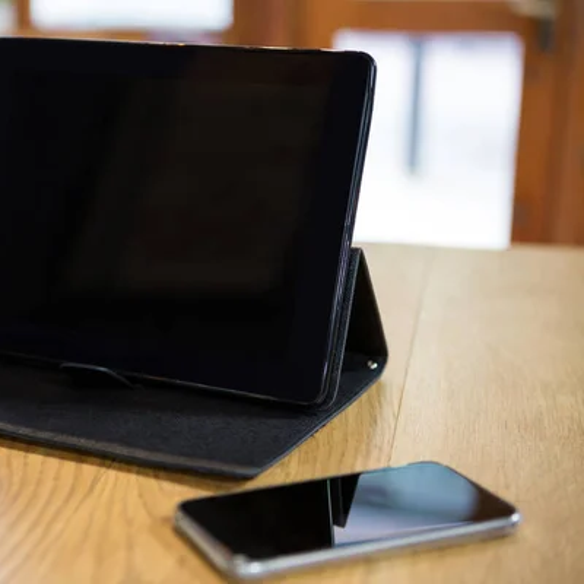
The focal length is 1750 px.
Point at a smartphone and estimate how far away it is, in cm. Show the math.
Pixel: (342, 520)
Edge pixels: (184, 535), (511, 505)
Apparent span = √((511 − 184)² + (535 − 505)²) = 328 px
Actual span ≈ 14.9 cm
Distance = focal length × actual span ÷ apparent span = 1750 × 14.9 ÷ 328 = 79.5 cm
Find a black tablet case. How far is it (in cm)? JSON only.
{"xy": [143, 406], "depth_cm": 92.8}
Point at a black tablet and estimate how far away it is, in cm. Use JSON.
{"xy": [162, 210], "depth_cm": 96.4}
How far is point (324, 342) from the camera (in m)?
0.909
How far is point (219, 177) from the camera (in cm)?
95.1
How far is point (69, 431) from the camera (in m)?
0.895
